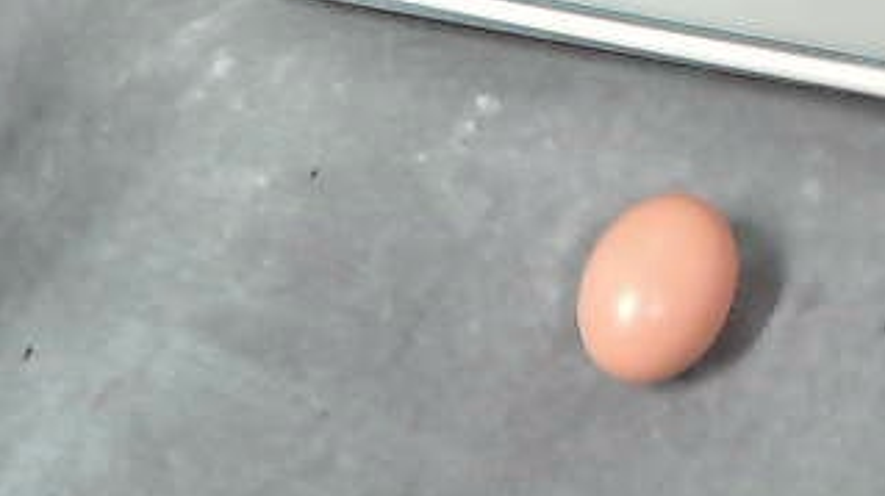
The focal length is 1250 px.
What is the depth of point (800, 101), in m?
0.41
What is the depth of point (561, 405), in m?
0.38
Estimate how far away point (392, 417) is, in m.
0.39
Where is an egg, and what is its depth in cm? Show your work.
Pixel: (661, 284)
Opposite edges: (620, 377), (695, 198)
Apparent size = √((695 − 620)² + (377 − 198)²) = 194 px
Real size ≈ 5.6 cm
Distance = focal length × real size ÷ apparent size = 1250 × 5.6 ÷ 194 = 36.1 cm
